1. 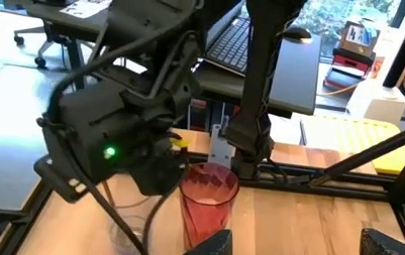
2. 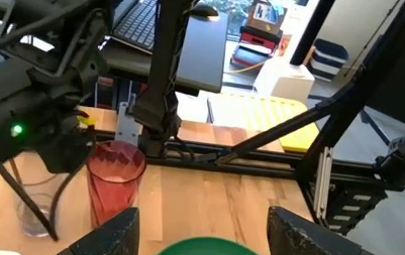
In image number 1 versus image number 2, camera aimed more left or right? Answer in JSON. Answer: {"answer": "left"}
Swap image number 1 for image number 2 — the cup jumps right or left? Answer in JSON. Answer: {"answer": "left"}
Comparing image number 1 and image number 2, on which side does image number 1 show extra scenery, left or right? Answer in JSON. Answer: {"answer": "left"}
